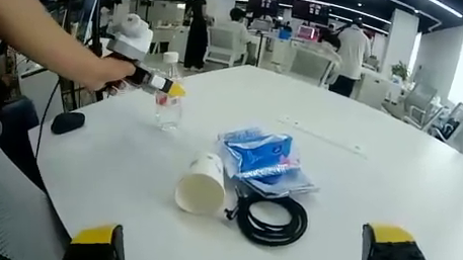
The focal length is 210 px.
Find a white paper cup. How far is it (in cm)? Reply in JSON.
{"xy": [200, 195], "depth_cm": 27.7}
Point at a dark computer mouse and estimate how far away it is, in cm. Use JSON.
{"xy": [69, 120], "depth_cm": 39.6}
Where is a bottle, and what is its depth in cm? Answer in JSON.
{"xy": [168, 105], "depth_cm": 41.6}
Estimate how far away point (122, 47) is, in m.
0.31
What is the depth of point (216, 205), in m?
0.28
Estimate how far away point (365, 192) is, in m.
0.38
